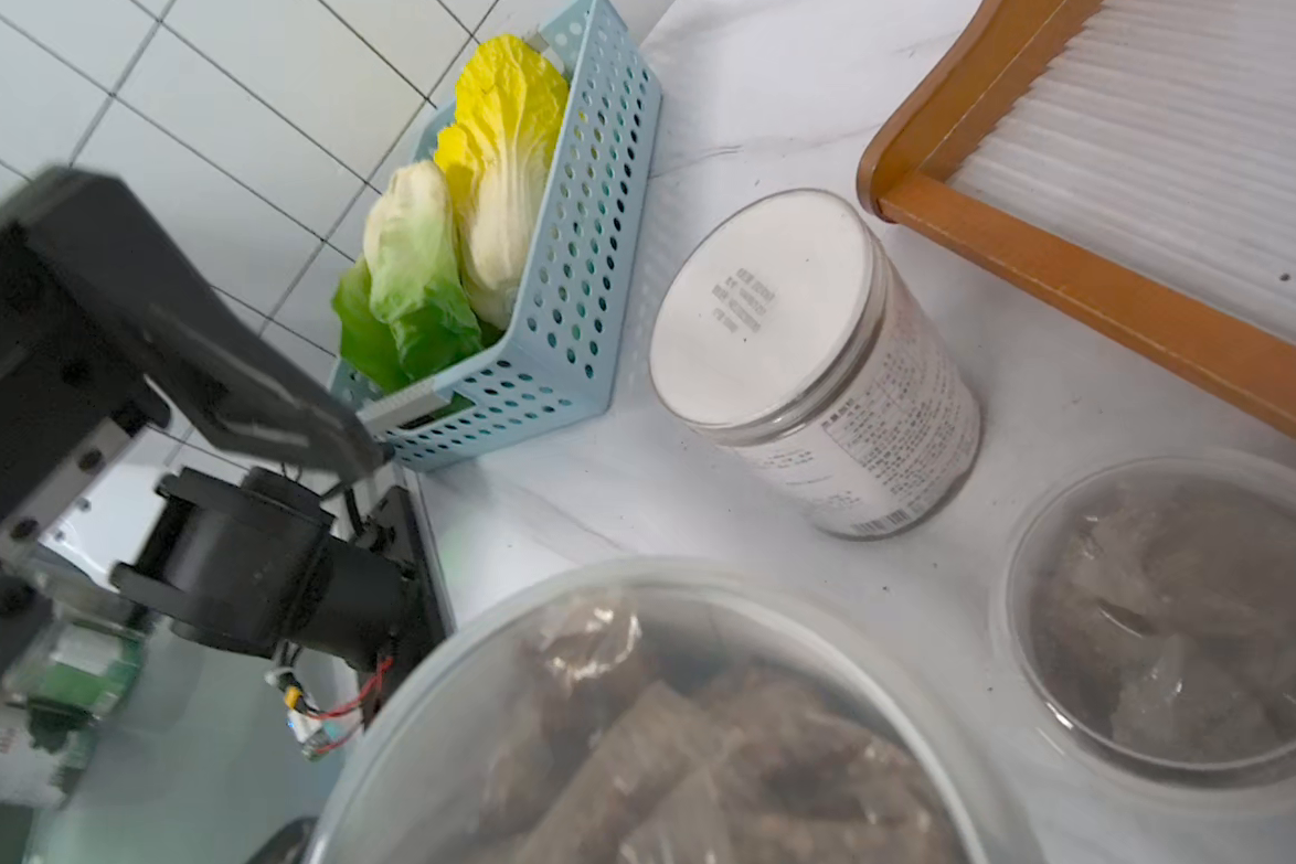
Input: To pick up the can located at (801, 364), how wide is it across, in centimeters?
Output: 7.4 cm
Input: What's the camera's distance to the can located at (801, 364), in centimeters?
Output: The camera is 22.1 cm from the can located at (801, 364).
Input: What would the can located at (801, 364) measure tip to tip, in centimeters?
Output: Somewhere around 12.4 cm.
